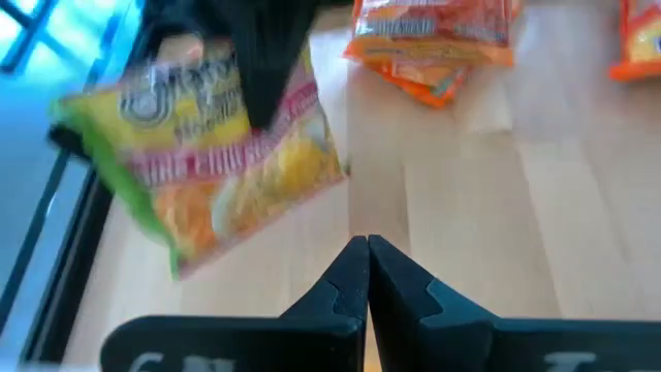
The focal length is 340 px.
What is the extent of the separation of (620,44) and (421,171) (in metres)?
0.201

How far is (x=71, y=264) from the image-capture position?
0.298 m

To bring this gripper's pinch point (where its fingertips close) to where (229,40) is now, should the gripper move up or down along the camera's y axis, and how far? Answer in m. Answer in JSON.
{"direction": "up", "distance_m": 0.098}

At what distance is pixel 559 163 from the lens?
0.252 m

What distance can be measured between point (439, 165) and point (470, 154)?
0.087 ft

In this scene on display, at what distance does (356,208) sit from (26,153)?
1.272 feet

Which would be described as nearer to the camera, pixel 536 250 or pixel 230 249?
pixel 536 250

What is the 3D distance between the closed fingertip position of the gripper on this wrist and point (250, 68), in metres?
0.121

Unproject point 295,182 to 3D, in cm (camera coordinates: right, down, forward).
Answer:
(-2.4, -0.5, 21.4)

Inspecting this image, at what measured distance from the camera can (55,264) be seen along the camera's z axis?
305 millimetres

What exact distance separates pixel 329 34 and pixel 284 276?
255mm

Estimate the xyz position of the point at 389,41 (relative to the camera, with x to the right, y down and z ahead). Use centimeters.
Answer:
(4.6, -12.1, 27.4)

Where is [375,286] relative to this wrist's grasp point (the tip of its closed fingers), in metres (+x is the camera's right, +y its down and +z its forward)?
(0.001, 0.006, -0.023)

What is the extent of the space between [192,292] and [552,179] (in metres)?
0.294

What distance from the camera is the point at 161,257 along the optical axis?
29.0 centimetres

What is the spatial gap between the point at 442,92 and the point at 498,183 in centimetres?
8.8

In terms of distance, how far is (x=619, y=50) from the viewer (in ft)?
0.913

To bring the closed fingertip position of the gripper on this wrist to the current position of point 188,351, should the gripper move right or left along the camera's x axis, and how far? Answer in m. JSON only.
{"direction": "left", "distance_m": 0.026}

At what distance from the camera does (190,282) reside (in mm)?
276

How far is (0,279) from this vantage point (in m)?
0.311

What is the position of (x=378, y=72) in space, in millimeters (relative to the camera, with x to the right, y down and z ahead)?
(40, -105, 300)

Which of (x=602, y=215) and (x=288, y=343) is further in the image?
(x=602, y=215)

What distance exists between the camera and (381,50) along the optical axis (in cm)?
28.3

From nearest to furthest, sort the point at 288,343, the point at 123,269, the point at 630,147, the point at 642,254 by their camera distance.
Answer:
the point at 288,343, the point at 642,254, the point at 630,147, the point at 123,269

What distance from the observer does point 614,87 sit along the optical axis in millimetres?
267

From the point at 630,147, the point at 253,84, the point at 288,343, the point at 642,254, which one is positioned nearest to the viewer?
the point at 288,343
